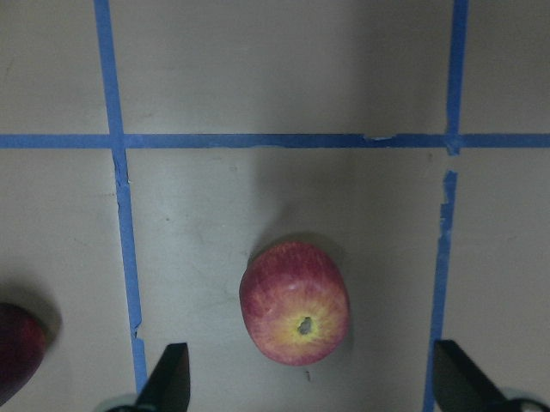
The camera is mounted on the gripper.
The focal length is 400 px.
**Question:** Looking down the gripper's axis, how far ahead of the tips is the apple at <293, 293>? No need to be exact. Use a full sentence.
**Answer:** The along-axis distance from the fingertips to the apple at <293, 293> works out to 8cm.

